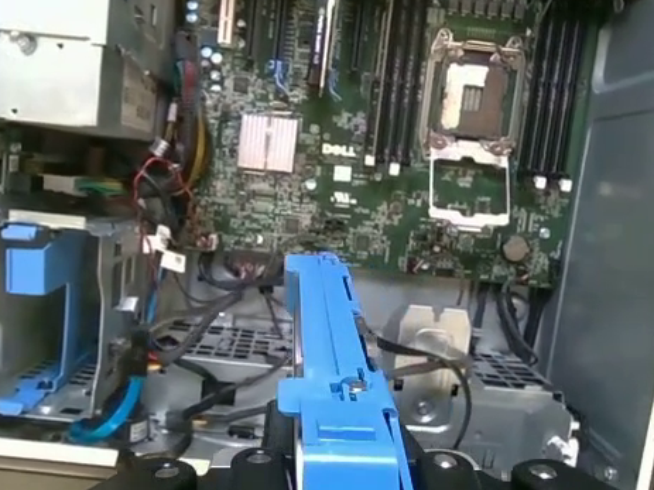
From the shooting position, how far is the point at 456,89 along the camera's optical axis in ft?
1.444

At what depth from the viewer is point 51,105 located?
0.943 feet

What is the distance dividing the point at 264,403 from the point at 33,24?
0.269 m

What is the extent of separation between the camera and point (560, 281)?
46.3cm

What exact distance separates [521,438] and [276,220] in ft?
0.790

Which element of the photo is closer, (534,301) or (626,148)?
(626,148)

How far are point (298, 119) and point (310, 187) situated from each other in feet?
0.178

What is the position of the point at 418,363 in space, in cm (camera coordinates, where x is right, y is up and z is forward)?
(6.2, -8.0, 37.9)

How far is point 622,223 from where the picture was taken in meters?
0.387

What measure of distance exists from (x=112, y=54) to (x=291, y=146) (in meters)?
0.164

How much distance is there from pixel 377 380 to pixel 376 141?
12.95 inches

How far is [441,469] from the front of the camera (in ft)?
0.329

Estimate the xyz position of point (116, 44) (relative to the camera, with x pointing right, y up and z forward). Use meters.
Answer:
(-0.118, 0.112, 0.301)

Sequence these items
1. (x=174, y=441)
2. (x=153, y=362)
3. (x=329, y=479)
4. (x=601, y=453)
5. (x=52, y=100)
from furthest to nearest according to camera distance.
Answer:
(x=601, y=453)
(x=174, y=441)
(x=52, y=100)
(x=153, y=362)
(x=329, y=479)

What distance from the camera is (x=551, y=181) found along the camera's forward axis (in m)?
0.445

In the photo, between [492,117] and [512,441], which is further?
[492,117]

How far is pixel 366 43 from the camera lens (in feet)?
1.418

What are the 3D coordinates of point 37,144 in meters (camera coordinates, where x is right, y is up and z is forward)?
(-0.181, 0.063, 0.332)

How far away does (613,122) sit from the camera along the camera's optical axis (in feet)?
1.360

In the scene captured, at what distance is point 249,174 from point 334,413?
0.349 meters

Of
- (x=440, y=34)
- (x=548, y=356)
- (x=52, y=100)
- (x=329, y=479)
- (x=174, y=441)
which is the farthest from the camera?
(x=548, y=356)

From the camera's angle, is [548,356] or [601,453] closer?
[601,453]

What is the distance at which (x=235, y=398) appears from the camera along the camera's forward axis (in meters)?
0.378
